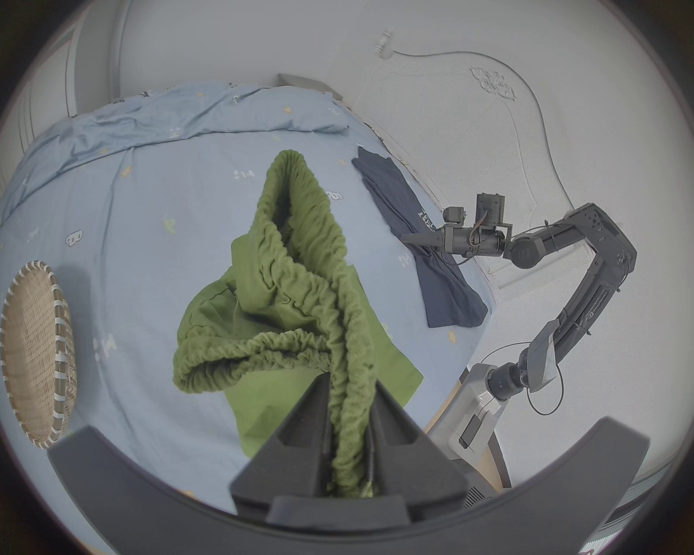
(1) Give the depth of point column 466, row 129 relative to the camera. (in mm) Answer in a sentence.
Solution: That's 550 millimetres.
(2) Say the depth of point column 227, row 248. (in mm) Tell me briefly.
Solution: 289 millimetres or so.
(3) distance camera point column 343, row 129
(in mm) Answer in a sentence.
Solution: The camera is 645 millimetres from point column 343, row 129.
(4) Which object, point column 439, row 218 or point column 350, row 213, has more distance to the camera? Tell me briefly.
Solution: Looks like point column 439, row 218.
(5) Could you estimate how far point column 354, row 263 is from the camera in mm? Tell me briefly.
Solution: Somewhere near 395 millimetres.
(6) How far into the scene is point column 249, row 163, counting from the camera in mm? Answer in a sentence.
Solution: I'd say 392 millimetres.
